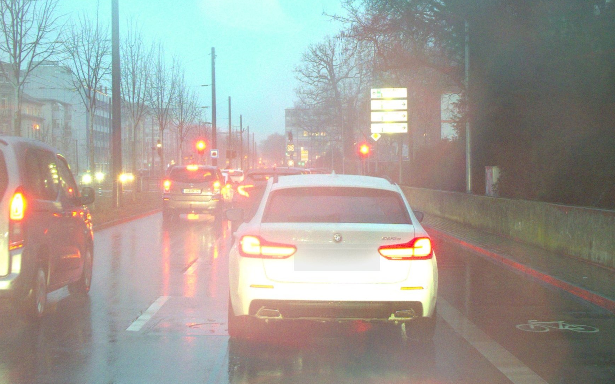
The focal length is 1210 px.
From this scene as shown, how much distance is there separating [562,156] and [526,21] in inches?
282

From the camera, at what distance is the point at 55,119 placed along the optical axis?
1050 cm

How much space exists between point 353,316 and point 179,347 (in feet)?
4.68

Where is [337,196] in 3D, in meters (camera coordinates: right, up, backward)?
(0.25, -0.04, -9.82)

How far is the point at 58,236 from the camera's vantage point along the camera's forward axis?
1055 centimetres

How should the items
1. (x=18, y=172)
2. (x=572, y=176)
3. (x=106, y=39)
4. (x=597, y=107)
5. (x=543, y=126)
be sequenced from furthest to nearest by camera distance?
(x=106, y=39), (x=543, y=126), (x=572, y=176), (x=597, y=107), (x=18, y=172)

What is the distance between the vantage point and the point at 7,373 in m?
10.3

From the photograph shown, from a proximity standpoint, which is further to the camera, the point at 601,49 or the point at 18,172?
the point at 601,49

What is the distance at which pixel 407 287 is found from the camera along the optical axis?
9.81 m

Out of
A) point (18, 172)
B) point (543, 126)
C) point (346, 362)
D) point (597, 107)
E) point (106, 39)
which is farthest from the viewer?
point (106, 39)

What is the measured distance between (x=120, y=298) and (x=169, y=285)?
0.44 metres

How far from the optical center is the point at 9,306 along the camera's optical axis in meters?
10.4

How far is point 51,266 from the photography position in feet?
34.5

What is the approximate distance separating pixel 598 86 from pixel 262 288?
1342 cm

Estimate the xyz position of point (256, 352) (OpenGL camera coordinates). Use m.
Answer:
(-0.41, -1.28, -9.74)

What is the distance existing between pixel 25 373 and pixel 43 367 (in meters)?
0.23

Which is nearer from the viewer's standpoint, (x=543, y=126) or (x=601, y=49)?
(x=601, y=49)

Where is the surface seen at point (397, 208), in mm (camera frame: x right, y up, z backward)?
(736, -132, -9843)

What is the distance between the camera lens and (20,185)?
10.4 metres

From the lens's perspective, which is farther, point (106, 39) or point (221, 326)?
point (106, 39)

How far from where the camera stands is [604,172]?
76.5 feet

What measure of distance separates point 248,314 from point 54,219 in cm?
201

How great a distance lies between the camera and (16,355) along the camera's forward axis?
1034cm
